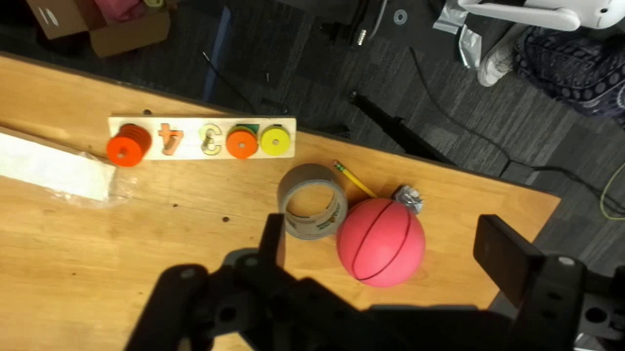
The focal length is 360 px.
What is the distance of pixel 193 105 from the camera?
0.43 meters

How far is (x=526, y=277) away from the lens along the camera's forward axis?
12.6cm

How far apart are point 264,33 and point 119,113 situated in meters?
0.95

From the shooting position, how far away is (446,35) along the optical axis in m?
0.52

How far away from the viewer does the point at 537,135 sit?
1.67 m

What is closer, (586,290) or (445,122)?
(586,290)

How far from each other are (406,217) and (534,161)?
158.4cm

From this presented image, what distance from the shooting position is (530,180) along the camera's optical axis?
178.8cm

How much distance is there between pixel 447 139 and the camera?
1.62 m

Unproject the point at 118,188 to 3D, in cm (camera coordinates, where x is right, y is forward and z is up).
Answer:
(-25.2, 46.0, -1.4)

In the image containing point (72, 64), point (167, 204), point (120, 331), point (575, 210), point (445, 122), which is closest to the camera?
point (167, 204)

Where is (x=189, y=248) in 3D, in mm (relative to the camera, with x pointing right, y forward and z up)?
(-181, 517, -103)

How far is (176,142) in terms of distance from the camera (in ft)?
1.42

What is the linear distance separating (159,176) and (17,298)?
0.28 m

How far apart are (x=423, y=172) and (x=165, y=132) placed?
353mm

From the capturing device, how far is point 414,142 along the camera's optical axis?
909 millimetres

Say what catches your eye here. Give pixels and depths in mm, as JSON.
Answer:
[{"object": "pencil", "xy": [358, 182], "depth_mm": 506}]

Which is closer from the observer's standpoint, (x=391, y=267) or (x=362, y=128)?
(x=391, y=267)
